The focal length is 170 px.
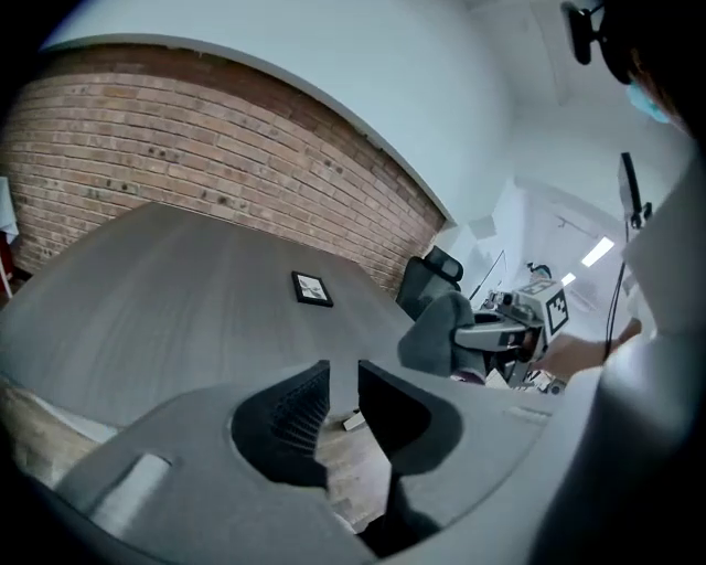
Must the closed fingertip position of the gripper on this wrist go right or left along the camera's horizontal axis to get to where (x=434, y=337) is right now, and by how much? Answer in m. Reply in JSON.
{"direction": "right", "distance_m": 0.104}

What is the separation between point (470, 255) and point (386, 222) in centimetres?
121.0

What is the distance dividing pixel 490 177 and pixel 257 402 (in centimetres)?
194.3

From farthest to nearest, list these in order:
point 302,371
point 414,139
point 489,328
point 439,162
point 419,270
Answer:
point 419,270
point 439,162
point 414,139
point 489,328
point 302,371

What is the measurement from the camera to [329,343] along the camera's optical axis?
39.4 centimetres

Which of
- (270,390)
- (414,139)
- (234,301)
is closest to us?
(270,390)

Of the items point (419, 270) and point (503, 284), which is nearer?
point (419, 270)

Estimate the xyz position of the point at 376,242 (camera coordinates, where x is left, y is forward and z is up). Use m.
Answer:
(-0.182, 1.173, 0.274)

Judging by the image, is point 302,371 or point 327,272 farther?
point 327,272

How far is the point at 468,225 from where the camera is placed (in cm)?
130.6

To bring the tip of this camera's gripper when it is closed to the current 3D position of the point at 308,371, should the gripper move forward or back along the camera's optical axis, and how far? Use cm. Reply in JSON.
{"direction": "back", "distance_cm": 2.1}

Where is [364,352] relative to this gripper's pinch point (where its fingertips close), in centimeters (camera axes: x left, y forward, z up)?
(-2.8, 31.9, -14.3)

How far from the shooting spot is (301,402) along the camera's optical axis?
0.073 m

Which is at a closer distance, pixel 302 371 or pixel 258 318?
pixel 302 371

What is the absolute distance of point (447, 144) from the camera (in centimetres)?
81.5

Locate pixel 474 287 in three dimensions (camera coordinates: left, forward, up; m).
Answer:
(-1.865, 2.185, -0.110)

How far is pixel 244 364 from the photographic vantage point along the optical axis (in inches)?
9.54

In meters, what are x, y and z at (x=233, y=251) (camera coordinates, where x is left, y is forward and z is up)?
(0.404, 0.498, 0.100)

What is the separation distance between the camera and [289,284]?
0.515 metres

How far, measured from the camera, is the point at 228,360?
231 mm

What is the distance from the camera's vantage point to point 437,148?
0.806 meters

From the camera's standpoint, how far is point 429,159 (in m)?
0.827

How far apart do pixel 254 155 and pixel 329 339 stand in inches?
31.90

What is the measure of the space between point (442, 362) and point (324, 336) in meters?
0.289

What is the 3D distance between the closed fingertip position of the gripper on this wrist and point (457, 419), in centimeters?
7.5

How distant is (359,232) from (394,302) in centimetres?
50.7

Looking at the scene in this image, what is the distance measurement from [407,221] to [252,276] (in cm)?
113.7
